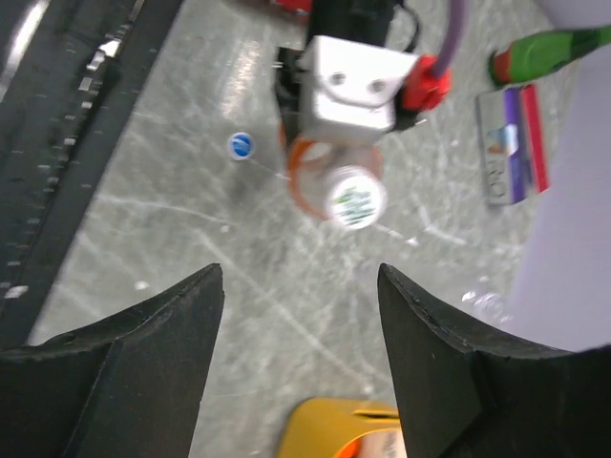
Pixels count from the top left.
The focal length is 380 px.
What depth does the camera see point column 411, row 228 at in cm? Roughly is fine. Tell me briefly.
From the viewpoint of this photo, point column 411, row 228 is 58 cm away.
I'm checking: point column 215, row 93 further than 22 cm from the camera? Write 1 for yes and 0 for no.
1
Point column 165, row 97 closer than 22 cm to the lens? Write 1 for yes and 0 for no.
0
